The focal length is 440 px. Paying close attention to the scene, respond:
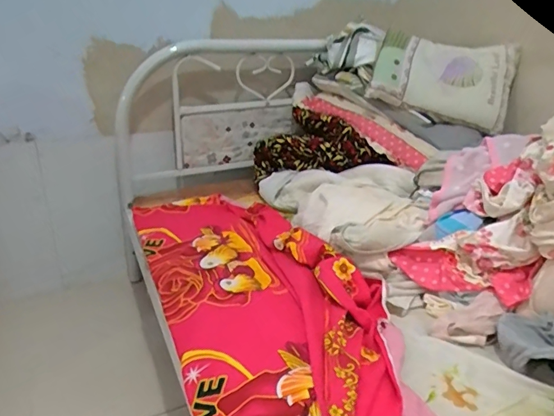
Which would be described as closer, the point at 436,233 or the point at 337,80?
the point at 436,233

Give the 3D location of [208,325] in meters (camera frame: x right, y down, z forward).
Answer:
(-0.159, 0.272, 1.013)

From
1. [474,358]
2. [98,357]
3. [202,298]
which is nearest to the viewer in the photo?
[474,358]

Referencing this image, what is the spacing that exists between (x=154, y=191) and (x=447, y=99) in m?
1.181

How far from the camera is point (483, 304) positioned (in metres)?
0.957

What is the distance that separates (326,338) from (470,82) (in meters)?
1.032

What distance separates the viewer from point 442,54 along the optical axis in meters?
1.450

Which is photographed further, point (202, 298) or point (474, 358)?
point (202, 298)

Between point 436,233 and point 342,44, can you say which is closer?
point 436,233

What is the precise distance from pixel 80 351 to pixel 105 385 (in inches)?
7.23

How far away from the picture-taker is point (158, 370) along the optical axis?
1886 mm

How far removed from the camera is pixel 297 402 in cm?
75.3

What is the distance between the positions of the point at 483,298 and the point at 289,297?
1.425 feet

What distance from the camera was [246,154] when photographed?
5.994 ft

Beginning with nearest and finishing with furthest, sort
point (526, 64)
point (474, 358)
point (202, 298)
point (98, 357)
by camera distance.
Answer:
point (474, 358)
point (202, 298)
point (526, 64)
point (98, 357)

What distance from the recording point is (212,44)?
1.455m

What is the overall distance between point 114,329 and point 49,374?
1.022 feet

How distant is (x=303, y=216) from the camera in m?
1.353

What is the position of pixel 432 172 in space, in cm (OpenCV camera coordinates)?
(45.9, -10.5, 129.1)

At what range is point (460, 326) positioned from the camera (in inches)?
35.96

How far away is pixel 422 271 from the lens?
106.2 centimetres

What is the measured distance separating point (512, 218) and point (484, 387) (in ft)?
1.265

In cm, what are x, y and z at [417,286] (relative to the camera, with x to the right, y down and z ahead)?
(34.2, 19.1, 106.5)
